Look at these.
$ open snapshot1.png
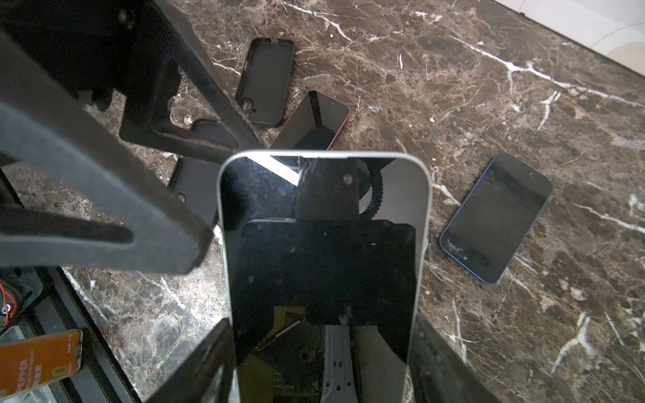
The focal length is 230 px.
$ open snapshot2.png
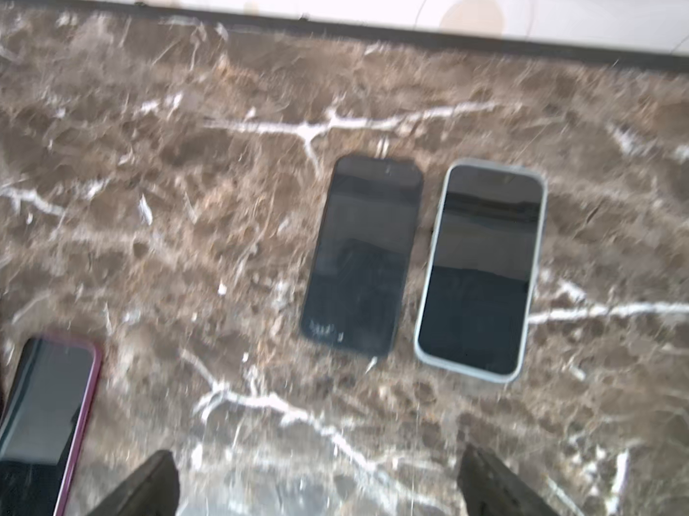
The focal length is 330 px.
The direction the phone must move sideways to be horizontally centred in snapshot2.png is left.
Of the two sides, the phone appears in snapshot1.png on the right.
